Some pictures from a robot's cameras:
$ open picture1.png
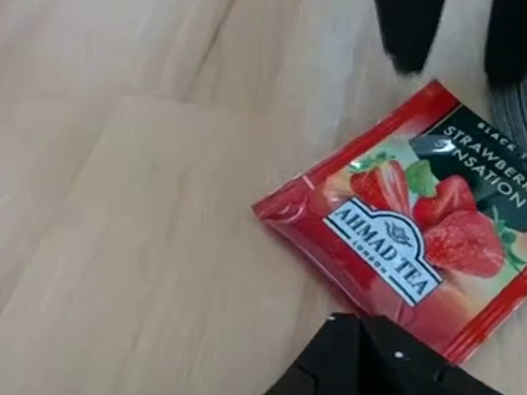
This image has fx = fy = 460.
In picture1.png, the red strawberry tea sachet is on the right.
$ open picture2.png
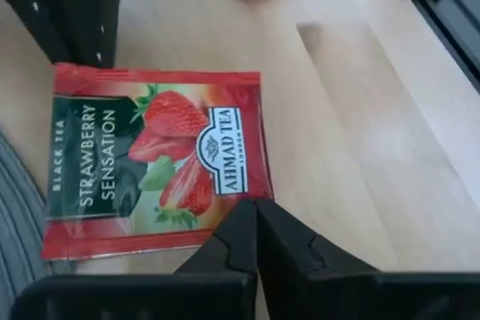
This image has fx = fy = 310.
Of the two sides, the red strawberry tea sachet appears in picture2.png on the left.
